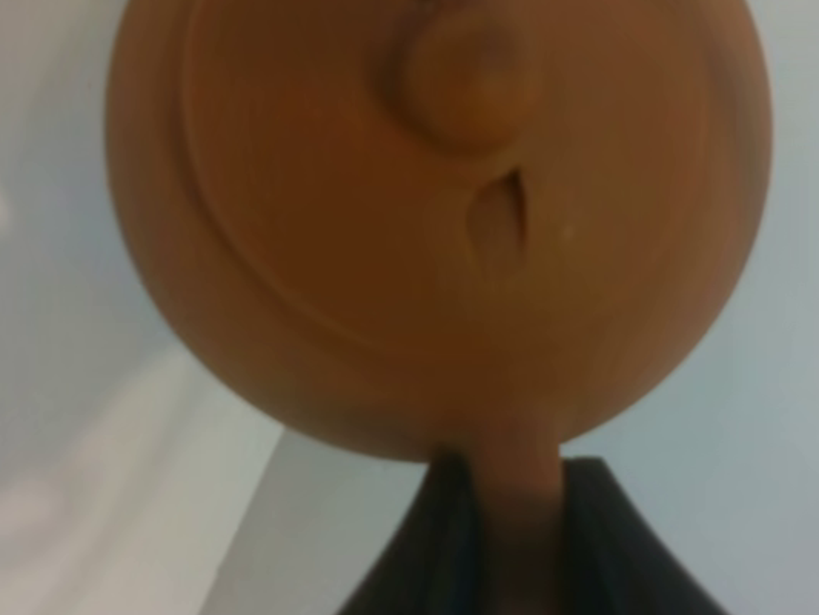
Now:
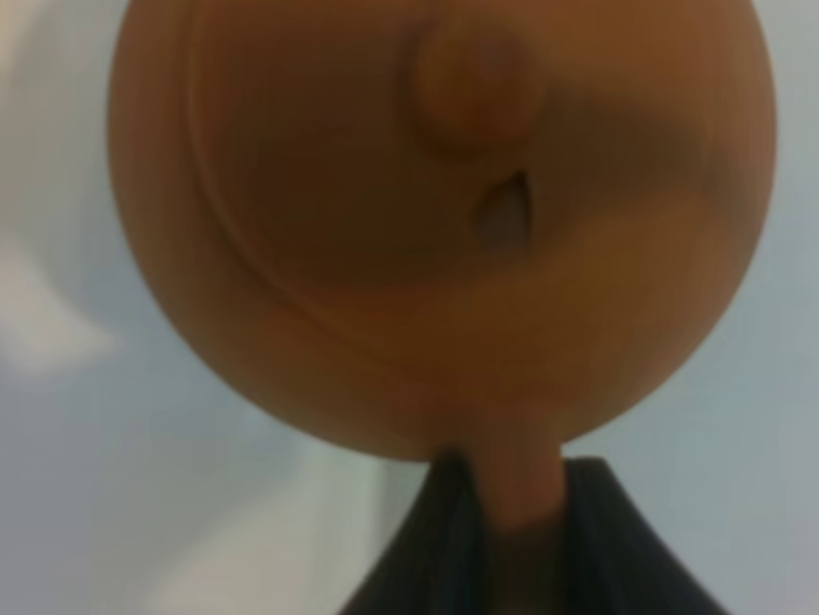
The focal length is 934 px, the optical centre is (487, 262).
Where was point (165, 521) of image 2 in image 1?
[71, 458]
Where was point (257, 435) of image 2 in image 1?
[182, 398]
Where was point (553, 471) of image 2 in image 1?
on the gripper
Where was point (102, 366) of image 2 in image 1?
[70, 286]
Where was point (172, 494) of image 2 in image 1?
[88, 433]
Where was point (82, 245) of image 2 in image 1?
[95, 161]
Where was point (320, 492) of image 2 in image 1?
[217, 471]
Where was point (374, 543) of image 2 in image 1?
[246, 536]
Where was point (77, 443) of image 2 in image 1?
[21, 355]
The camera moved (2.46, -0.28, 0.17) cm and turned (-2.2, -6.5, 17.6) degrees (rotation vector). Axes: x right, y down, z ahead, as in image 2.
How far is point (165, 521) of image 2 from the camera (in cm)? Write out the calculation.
In image 1: (71, 458)
Lens distortion: small
Corrected for the turn = (71, 458) rotated by (2.2, 6.5, -17.6) degrees = (262, 510)
Shift in x = 262 − 165 = 97 px
Pixels from centre = 262 − 487 = -225 px
Depth = (focal length × move right − pixels from centre × move ahead) ÷ shift = (934 × 2.46 − (-225) × 0.17) ÷ 97 = (2297.64 − (-38.25)) ÷ 97 = 2335.89 ÷ 97 = 24.1 cm
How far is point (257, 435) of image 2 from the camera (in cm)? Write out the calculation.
In image 1: (182, 398)
Lens distortion: small
Corrected for the turn = (182, 398) rotated by (2.2, 6.5, -17.6) degrees = (343, 426)
Shift in x = 343 − 257 = 86 px
Pixels from centre = 343 − 487 = -144 px
Depth = (focal length × move right − pixels from centre × move ahead) ÷ shift = (934 × 2.46 − (-144) × 0.17) ÷ 86 = (2297.64 − (-24.48)) ÷ 86 = 2322.12 ÷ 86 = 27.0 cm
